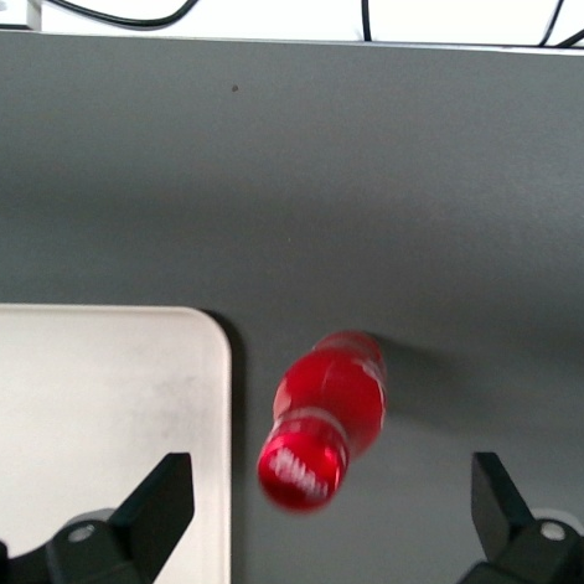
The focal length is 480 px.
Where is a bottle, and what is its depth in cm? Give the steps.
Pixel: (330, 399)
Endpoints: (277, 385), (365, 451)
Size in pixels = √((365 − 277)² + (451 − 385)²) = 110 px
Physical size ≈ 4.8 cm
Distance from the camera = focal length × physical size ÷ size in pixels = 480 × 4.8 ÷ 110 = 20.9 cm
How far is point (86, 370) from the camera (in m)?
0.33
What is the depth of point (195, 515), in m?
0.33
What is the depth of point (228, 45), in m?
0.33
